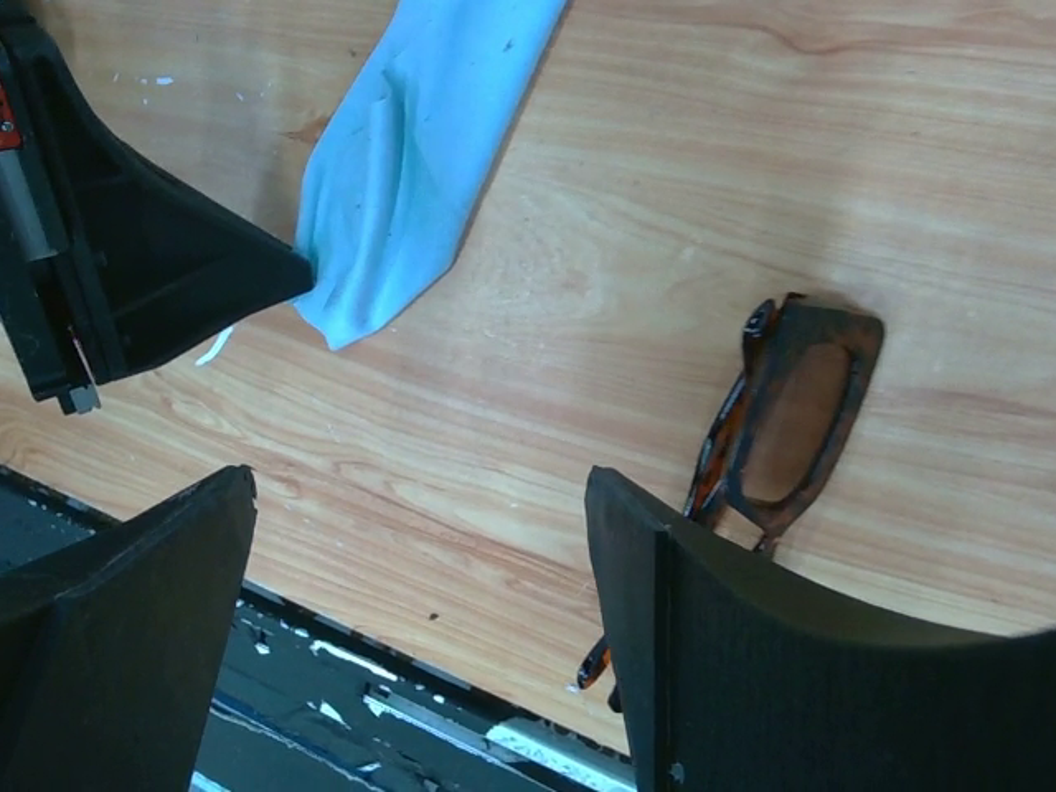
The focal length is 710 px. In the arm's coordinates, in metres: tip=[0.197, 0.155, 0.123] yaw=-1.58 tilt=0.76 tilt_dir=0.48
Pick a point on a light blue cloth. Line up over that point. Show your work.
Light blue cloth: at (424, 114)
Where the gripper would land: (558, 386)
Error right in the picture ≈ -0.046 m
Error up in the picture ≈ 0.091 m
Picture right, in the arm's axes = (cos(yaw), sin(yaw)) = (cos(-1.58), sin(-1.58)) = (-0.009, -1.000)
Picture up, in the arm's axes = (-sin(yaw), cos(yaw)) = (1.000, -0.009)
Move = error right × picture right + error up × picture up = -0.046 × (-0.009, -1.000) + 0.091 × (1.000, -0.009) = (0.091, 0.045) m
Goal = tip + move = (0.197, 0.155) + (0.091, 0.045) = (0.288, 0.200) m
Distance to move = √(0.091² + 0.045²) = 0.102 m
Lined up before the move (within 0.02 m)? 0.102 ≥ 0.02, so no
